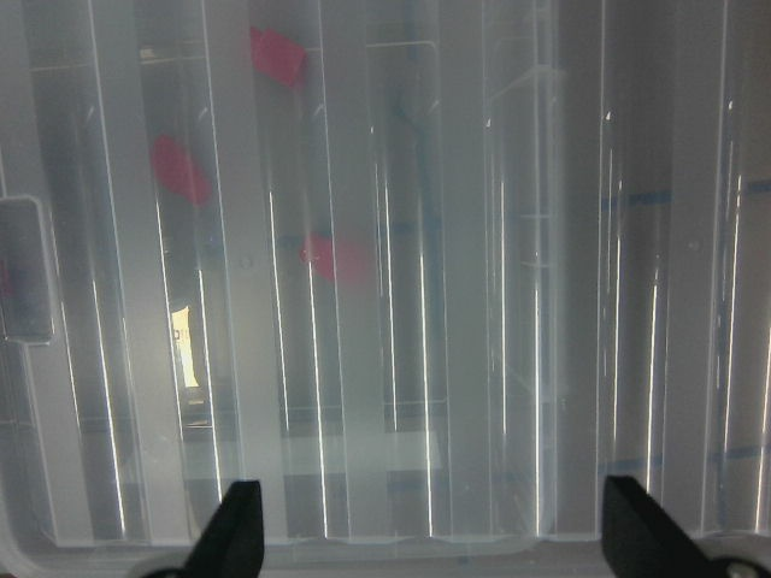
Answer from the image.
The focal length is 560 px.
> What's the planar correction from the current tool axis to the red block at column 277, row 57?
To center the red block at column 277, row 57 on the tool axis, the gripper moves 7 cm left and 17 cm up.
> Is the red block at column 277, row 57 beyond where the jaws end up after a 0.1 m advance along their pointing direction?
Yes.
